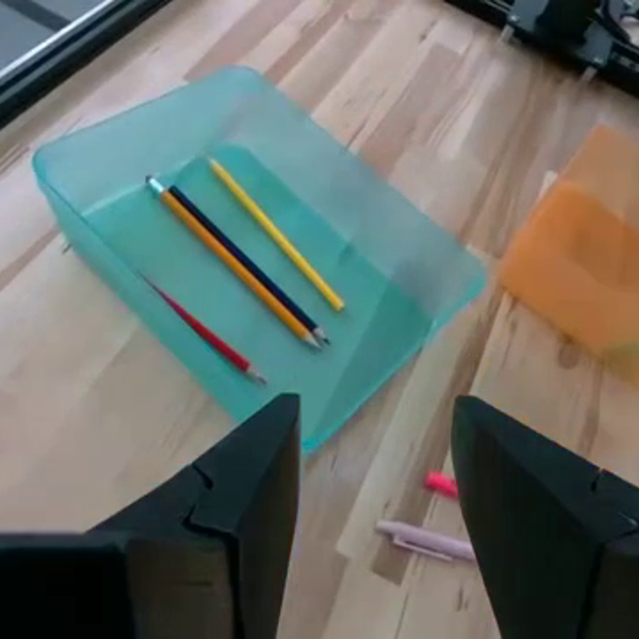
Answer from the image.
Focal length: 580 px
1. In a straight line, how far is the yellow pencil near <217, 169> from the fingertips? Use a full sentence.
The yellow pencil near <217, 169> is located 39.8 centimeters from the end effector's fingertips.
